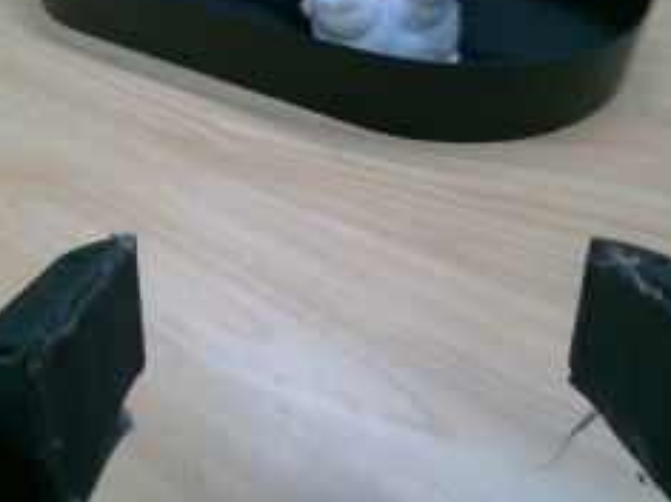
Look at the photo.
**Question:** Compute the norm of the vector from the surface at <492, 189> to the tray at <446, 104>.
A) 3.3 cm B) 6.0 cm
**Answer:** A)

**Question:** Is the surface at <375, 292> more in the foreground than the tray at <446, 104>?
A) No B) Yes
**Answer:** B)

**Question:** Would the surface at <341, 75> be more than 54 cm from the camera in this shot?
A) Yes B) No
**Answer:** B)

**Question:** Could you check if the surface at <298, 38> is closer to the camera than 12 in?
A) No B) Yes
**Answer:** B)

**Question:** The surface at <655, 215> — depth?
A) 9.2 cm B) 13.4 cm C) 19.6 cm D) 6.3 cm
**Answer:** C)

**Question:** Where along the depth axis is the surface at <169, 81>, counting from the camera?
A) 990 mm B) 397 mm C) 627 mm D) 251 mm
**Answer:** D)

